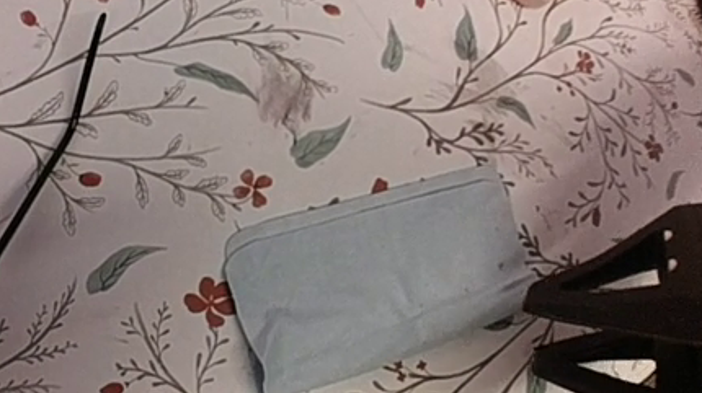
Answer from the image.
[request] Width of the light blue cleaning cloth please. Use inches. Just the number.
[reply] 2.7
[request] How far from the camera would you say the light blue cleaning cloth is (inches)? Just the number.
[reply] 8.3
